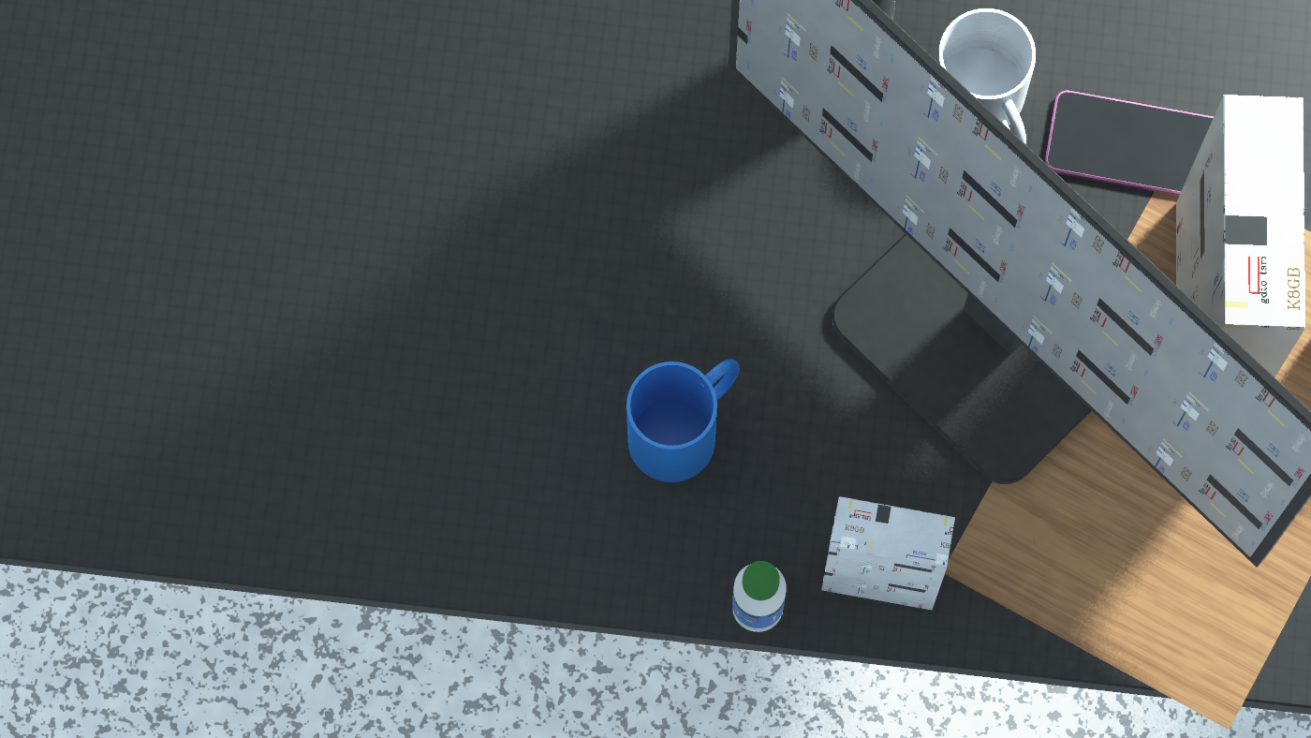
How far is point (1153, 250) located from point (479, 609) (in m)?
0.65

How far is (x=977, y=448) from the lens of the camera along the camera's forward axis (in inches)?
118.91

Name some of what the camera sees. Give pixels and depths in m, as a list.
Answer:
- monitor [1017, 282]: 2.840 m

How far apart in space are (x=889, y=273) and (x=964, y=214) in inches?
9.97

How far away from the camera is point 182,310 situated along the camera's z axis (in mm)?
3065

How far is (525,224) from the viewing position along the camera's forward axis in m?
3.08

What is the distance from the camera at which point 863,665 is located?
382.8 cm

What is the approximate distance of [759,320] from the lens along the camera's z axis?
3062 mm

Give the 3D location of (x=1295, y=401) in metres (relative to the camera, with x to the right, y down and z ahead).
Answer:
(0.455, 0.023, 2.556)

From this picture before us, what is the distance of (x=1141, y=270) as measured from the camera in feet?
8.50

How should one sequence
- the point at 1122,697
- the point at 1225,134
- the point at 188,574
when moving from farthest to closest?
the point at 1122,697, the point at 188,574, the point at 1225,134

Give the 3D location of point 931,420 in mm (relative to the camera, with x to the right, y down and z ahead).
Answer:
(232, 43, 3027)

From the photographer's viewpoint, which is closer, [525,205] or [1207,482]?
[1207,482]

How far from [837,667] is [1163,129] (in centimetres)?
93.1

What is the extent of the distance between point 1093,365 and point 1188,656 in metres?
0.29

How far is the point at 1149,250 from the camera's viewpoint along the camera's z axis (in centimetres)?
307.7

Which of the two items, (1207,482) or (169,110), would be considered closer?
(1207,482)

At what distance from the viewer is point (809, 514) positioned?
9.895 ft
